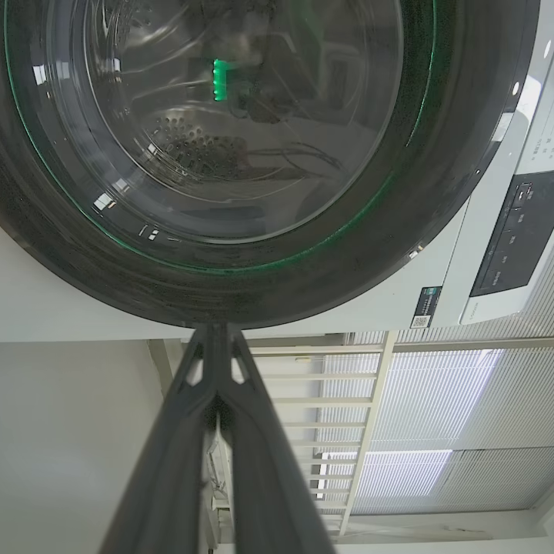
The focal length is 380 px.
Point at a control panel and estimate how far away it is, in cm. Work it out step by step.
Pixel: (521, 231)
Edge pixels: (494, 293), (547, 171)
Apparent size = √((547 - 494)² + (293 - 171)²) = 133 px
Real size ≈ 15.4 cm
Depth = focal length · real size / apparent size = 380 · 15.4 / 133 = 44.0 cm
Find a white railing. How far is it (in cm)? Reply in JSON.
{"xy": [336, 399], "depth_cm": 185.4}
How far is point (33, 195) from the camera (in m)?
0.346
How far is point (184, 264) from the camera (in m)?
0.401
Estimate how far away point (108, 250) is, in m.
0.385
